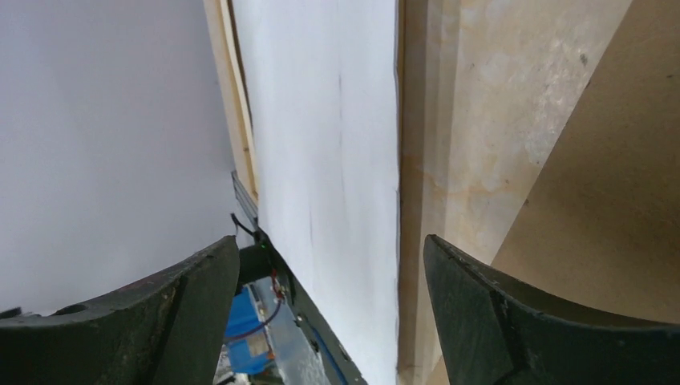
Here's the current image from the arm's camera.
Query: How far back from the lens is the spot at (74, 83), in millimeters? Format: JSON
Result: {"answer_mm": 635}
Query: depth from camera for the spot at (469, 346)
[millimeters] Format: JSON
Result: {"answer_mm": 98}
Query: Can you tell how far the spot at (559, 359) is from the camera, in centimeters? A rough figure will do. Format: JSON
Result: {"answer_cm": 6}
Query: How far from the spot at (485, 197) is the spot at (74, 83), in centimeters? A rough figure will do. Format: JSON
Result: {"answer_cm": 76}
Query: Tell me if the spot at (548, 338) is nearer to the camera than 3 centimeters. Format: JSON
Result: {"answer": false}
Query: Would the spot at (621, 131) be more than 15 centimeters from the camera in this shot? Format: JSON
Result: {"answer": false}
